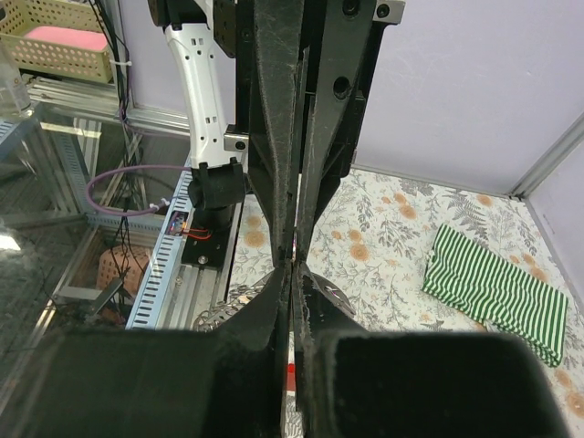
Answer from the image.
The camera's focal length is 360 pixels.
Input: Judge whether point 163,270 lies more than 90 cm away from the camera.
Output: nope
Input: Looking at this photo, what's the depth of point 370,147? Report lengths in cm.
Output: Looks like 88.3 cm.
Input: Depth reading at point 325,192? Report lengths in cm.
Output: Depth: 20.1 cm.
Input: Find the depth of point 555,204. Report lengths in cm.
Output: Somewhere near 85.9 cm.
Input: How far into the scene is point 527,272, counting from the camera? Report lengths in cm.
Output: Roughly 75.3 cm from the viewpoint.
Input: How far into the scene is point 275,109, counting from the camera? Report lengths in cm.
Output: The depth is 15.8 cm.
